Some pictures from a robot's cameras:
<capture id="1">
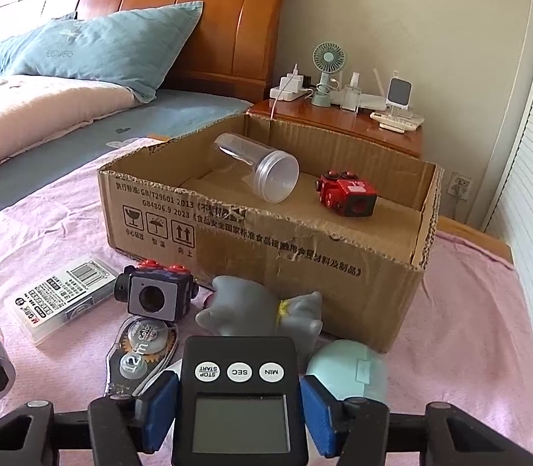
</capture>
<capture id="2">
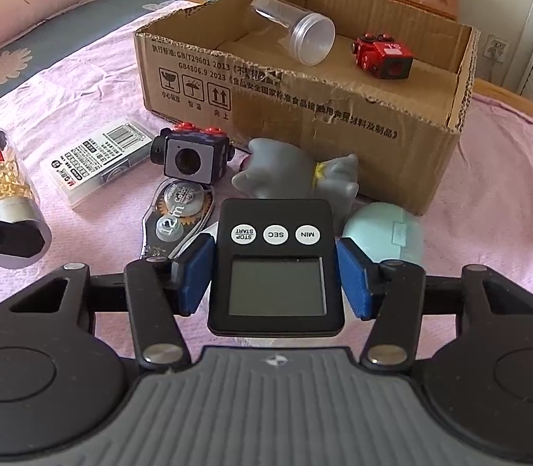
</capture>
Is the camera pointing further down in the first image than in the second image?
No
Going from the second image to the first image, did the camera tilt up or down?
Up
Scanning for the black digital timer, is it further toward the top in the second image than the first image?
Yes
